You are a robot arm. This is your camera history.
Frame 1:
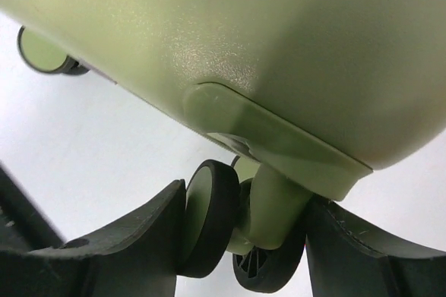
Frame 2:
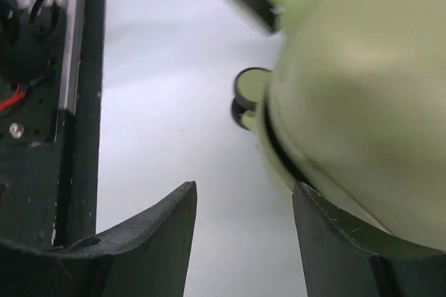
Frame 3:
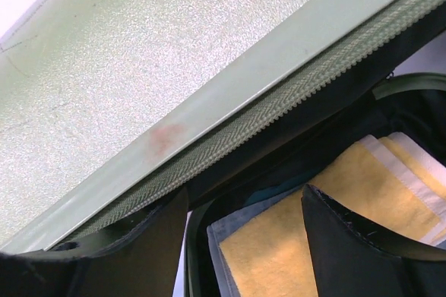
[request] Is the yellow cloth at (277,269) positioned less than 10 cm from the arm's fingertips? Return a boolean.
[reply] False
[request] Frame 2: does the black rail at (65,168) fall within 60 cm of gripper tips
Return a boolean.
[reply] True
